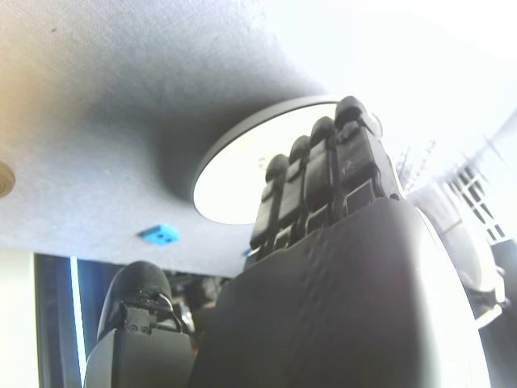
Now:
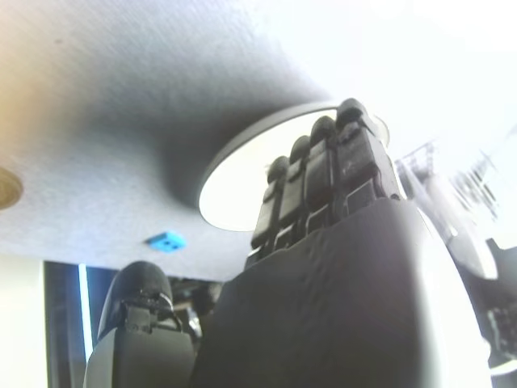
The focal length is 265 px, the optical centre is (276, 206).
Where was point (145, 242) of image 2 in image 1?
[138, 235]
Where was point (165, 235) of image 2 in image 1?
[158, 228]
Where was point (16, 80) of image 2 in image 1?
[9, 68]
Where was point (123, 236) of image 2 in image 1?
[116, 228]
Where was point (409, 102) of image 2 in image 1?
[401, 98]
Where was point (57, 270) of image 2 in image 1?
[48, 262]
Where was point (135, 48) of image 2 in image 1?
[130, 39]
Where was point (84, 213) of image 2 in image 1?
[77, 205]
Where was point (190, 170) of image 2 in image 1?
[184, 162]
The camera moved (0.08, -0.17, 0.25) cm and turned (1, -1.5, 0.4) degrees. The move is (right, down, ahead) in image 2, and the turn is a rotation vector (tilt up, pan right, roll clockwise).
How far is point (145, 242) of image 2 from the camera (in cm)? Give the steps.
Match in image 1: (138, 235)
Lens distortion: small
Corrected for the turn = (138, 235) rotated by (-1, 1.5, -0.4) degrees = (147, 240)
Parallax in x = 147 - 145 = 2 px, too small to triangulate
Depth ≈ 31.1 cm
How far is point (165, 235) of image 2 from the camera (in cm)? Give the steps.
Match in image 1: (158, 228)
Lens distortion: small
Corrected for the turn = (158, 228) rotated by (-1, 1.5, -0.4) degrees = (166, 233)
Parallax in y = 233 - 235 = -2 px, too small to triangulate
Depth ≈ 30.8 cm
